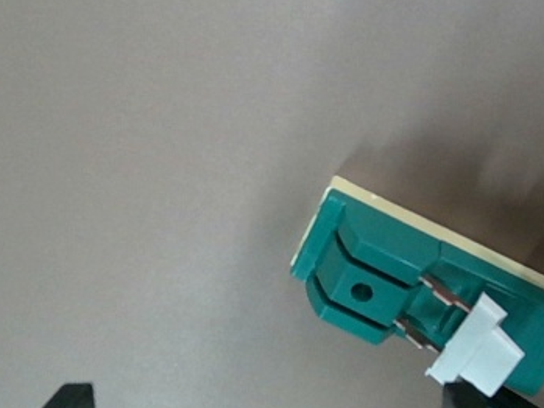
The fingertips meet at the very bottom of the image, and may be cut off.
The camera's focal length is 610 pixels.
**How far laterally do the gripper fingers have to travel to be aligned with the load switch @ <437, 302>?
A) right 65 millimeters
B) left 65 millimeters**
A)

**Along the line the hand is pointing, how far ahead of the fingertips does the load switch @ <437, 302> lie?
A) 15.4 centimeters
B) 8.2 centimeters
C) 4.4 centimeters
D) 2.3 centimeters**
B)

